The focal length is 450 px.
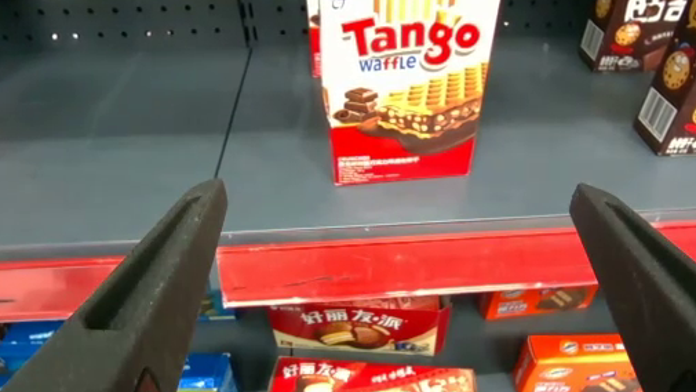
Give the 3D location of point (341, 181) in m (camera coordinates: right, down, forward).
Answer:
(-0.005, -0.010, 0.311)

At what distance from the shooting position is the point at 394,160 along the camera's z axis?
303 millimetres

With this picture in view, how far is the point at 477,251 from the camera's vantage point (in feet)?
0.92

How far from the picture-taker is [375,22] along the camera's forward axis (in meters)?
0.24

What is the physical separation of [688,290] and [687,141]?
292mm

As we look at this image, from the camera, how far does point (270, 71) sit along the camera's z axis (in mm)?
439

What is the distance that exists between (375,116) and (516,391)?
1.556 ft

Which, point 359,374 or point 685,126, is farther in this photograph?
point 359,374

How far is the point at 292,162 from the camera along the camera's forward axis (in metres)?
0.34

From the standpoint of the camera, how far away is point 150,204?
0.31m

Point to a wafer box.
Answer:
(407, 71)

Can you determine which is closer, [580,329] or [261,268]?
[261,268]

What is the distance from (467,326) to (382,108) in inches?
18.58

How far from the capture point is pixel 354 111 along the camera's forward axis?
278 mm

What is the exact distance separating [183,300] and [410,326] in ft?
1.74

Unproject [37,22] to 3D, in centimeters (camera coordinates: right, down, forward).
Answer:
(-30.9, -17.2, 46.3)

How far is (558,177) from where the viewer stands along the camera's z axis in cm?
30.9

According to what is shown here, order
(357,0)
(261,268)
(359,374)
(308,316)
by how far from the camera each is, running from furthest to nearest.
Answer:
(308,316), (359,374), (261,268), (357,0)
